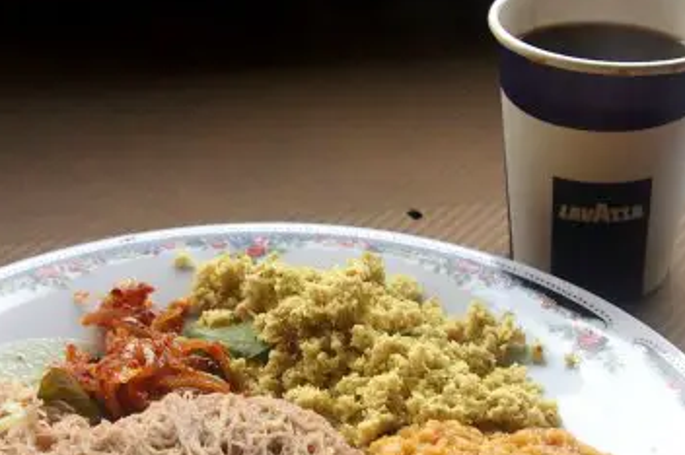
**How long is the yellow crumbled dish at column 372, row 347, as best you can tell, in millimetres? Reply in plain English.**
That's around 103 mm.

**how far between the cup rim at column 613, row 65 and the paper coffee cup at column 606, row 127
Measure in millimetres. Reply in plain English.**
Around 19 mm, point to point.

